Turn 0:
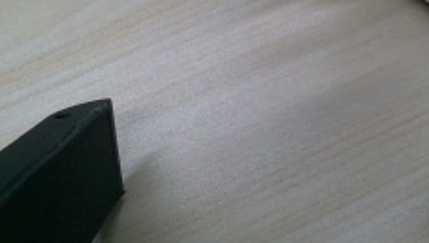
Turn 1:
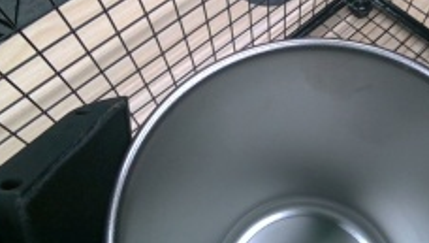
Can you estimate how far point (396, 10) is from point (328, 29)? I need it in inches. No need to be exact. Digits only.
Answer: 2
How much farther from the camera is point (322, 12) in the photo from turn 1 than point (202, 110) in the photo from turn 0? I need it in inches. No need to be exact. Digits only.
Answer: 4
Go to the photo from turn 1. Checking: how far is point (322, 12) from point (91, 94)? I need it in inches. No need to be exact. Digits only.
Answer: 6
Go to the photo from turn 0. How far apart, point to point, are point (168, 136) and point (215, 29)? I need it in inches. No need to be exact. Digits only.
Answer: 2
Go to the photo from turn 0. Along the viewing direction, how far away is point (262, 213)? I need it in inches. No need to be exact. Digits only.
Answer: 5
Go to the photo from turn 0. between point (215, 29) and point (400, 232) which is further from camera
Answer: point (215, 29)
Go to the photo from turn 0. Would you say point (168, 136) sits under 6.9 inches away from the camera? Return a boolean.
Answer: true
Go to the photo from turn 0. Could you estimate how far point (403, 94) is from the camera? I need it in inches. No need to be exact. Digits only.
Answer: 5
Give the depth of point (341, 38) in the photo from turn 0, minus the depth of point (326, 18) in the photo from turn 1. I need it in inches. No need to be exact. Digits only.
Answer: -4
